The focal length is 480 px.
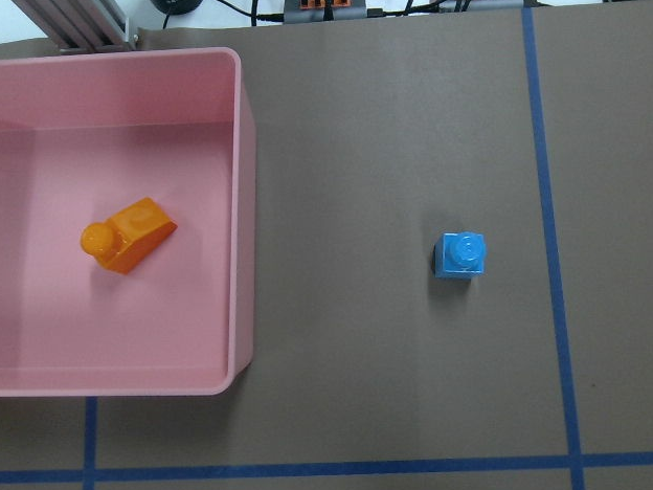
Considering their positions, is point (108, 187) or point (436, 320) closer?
point (436, 320)

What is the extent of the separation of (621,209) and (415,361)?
8.59 inches

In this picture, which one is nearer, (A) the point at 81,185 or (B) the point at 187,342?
(B) the point at 187,342

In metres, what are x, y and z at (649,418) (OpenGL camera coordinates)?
(0.256, -0.137, -0.380)

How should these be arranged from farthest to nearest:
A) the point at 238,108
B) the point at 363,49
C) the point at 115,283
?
the point at 363,49, the point at 115,283, the point at 238,108

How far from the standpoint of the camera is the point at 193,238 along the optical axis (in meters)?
0.425

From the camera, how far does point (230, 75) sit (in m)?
0.374

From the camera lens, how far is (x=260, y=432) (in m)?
0.396

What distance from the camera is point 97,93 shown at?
39.7 cm

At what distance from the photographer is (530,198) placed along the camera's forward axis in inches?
16.41

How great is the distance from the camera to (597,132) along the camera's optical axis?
1.389ft

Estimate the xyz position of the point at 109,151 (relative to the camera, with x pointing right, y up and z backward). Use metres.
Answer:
(-0.200, 0.086, -0.444)

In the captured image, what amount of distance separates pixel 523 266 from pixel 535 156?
99mm

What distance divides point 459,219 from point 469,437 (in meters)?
0.179

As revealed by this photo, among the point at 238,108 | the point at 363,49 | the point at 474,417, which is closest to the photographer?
the point at 238,108

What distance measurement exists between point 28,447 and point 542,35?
22.82 inches

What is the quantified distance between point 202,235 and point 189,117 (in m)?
0.108

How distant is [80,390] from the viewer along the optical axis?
0.309 metres

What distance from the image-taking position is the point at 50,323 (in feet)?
1.374

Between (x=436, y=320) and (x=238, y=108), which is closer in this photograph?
(x=238, y=108)

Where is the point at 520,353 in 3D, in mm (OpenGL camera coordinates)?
(159, -89, -395)

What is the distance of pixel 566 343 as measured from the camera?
394 mm

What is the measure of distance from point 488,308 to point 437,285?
45 millimetres
